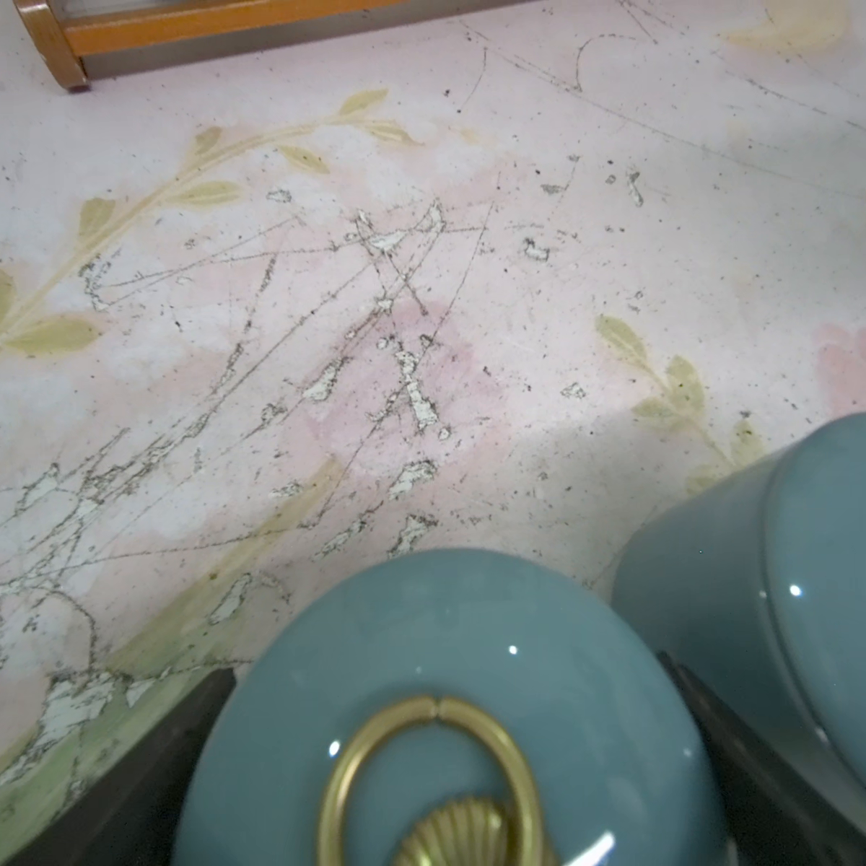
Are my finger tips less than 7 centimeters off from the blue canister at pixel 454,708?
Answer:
yes
